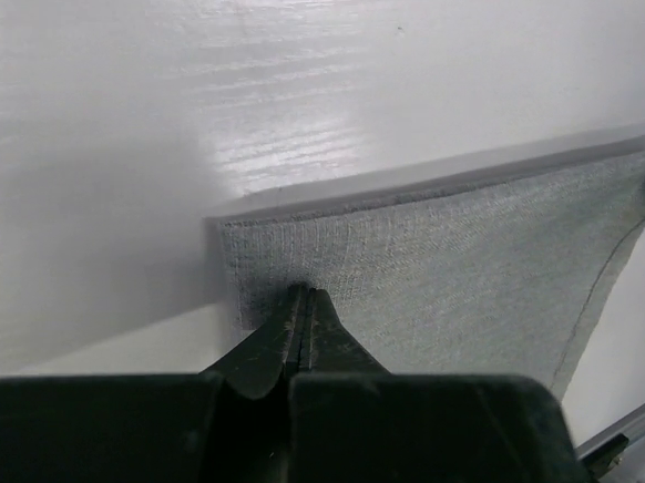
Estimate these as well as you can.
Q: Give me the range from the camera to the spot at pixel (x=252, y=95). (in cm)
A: Looks like 11.9 centimetres.
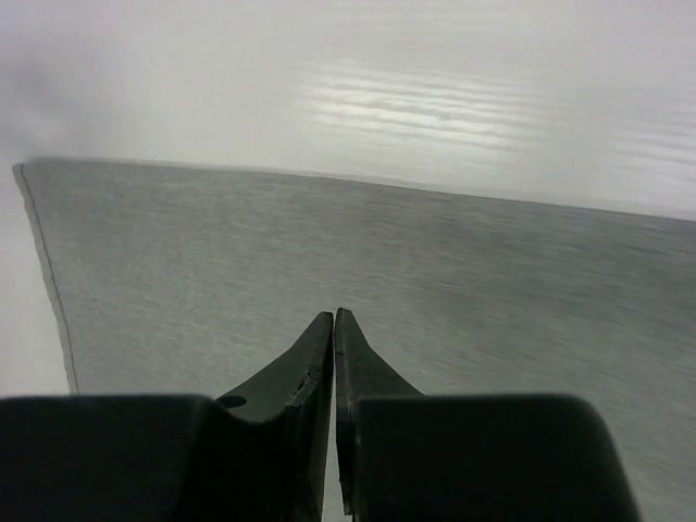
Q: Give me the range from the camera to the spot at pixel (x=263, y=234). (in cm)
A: Looks like 23.4 centimetres.
